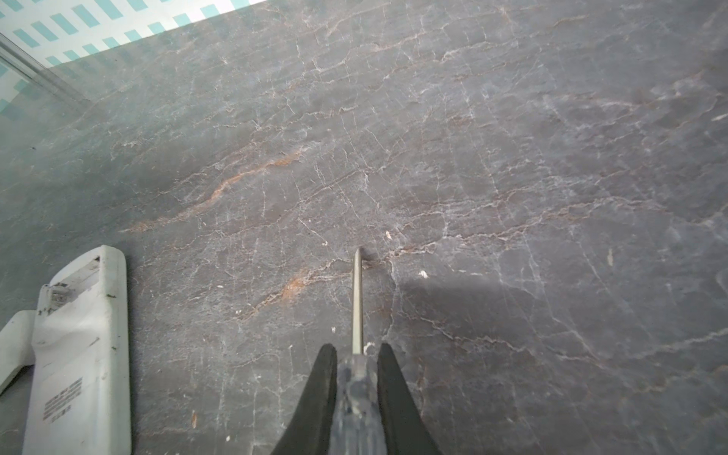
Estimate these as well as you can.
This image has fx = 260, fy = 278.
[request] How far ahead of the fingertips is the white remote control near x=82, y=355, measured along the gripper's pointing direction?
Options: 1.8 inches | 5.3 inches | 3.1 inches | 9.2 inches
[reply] 1.8 inches
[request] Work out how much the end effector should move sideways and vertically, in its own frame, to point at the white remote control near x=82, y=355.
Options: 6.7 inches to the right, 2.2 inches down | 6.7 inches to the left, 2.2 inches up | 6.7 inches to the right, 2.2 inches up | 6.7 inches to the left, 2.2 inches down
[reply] 6.7 inches to the left, 2.2 inches down
